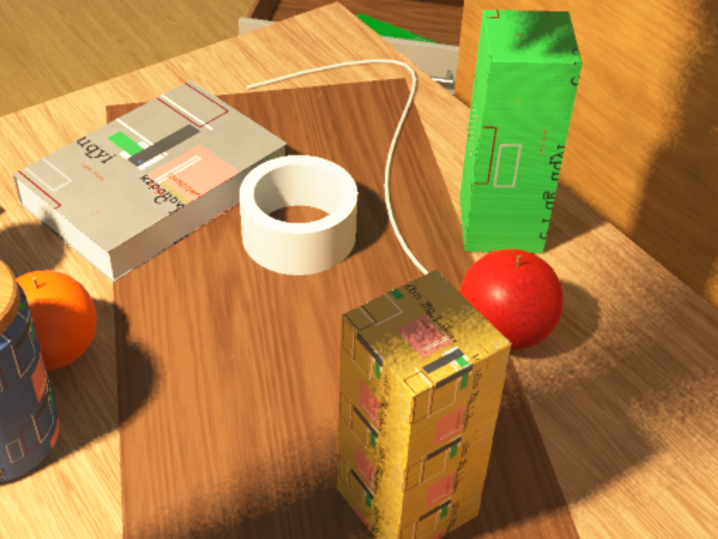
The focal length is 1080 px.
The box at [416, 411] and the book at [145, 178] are four hundred twenty-three millimetres apart.
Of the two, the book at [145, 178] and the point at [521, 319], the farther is the book at [145, 178].
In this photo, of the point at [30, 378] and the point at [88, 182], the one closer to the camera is the point at [30, 378].
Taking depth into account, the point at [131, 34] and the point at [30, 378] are one thousand eight hundred ninety-six millimetres apart.
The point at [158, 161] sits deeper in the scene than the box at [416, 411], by three hundred forty-four millimetres.
